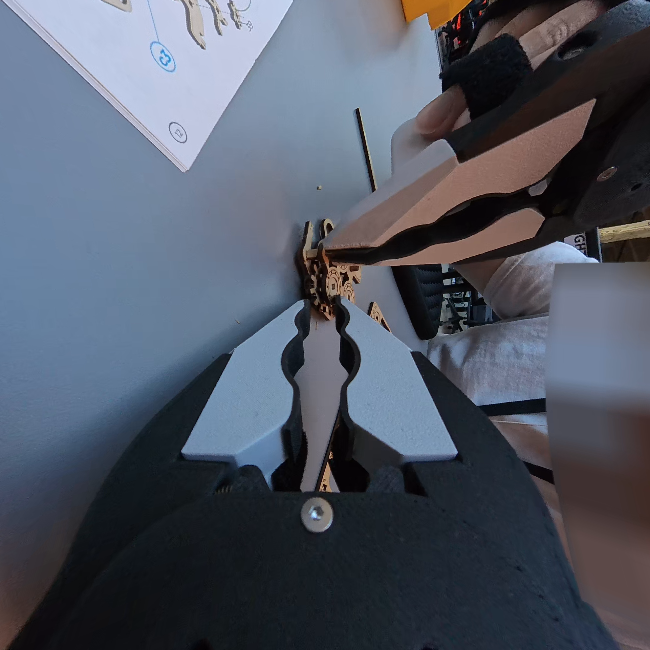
> Would you say the surface at (316,23) lies more than 2.8 inches from where the camera is? (yes/no)
Yes.
> How far from the camera would you say the surface at (36,407) is?
That's 2.6 inches.
> Which object, the surface at (423,7) or the surface at (79,434), has more distance to the camera?
The surface at (423,7).
> Of the surface at (230,2) and the surface at (154,253), which lies nearer to the camera?
The surface at (154,253) is closer.
> What's the range from the camera to the surface at (189,285)?
Its depth is about 3.9 inches.
> What is the distance between the surface at (230,2) and the surface at (36,407), measured point to point?
About 6.5 inches, straight-line.
